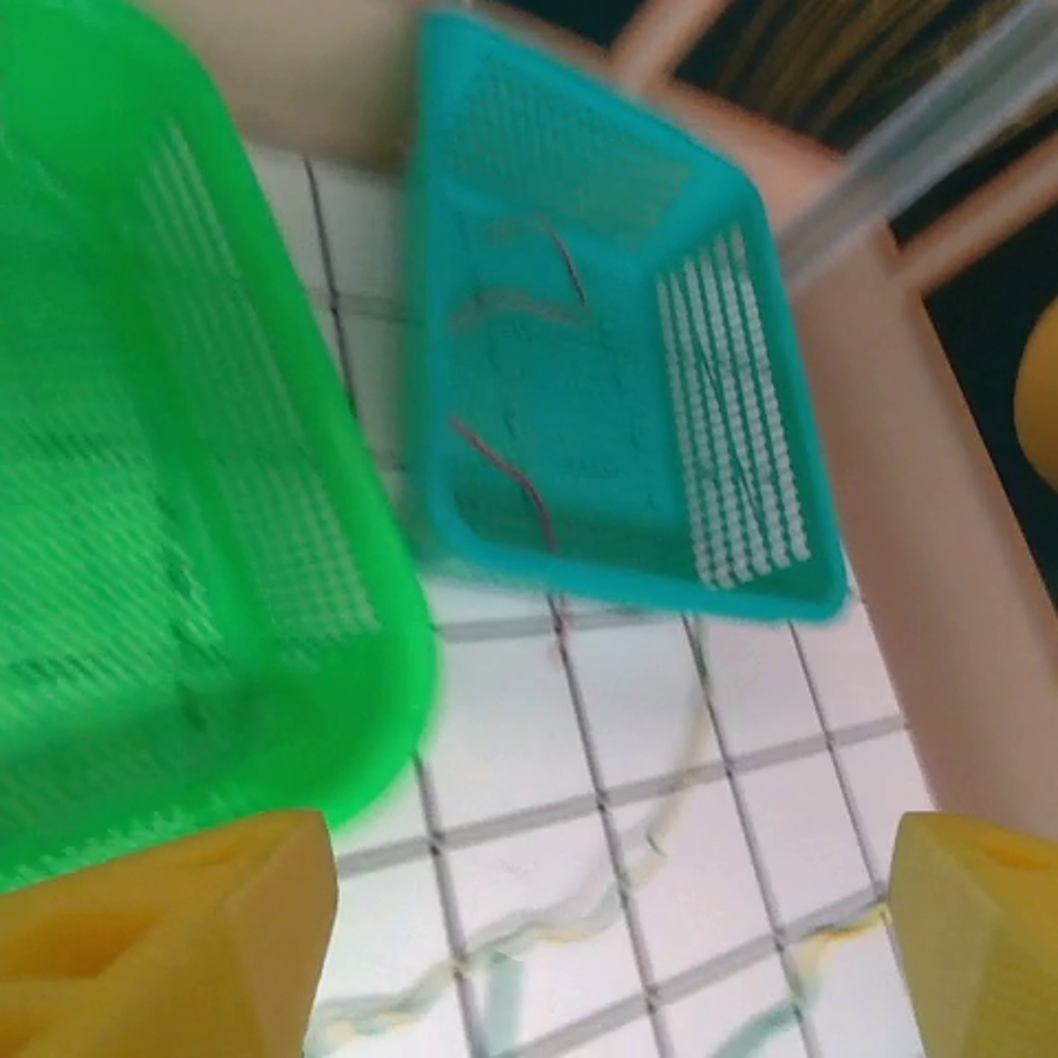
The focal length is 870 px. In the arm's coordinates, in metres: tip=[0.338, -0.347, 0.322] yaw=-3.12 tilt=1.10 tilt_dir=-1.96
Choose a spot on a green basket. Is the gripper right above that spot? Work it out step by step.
Green basket: at (166, 633)
Going straight down, the gripper lands at: (78, 956)
Offset right in the picture: about 0.002 m
Offset up in the picture: about 0.125 m
Picture right, in the arm's axes = (cos(yaw), sin(yaw)) = (cos(-3.12), sin(-3.12)) = (-1.000, -0.022)
Picture up, in the arm's axes = (-sin(yaw), cos(yaw)) = (0.022, -1.000)
Move = offset right * picture right + offset up * picture up = 0.002 * (-1.000, -0.022) + 0.125 * (0.022, -1.000) = (0.001, -0.125) m
Target = tip + move = (0.338, -0.347) + (0.001, -0.125) = (0.339, -0.472) m
Length of the move = sqrt(0.001^2 + (-0.125)^2) = 0.125 m
Lined up (within 0.02 m)? 0.125 >= 0.02, so no
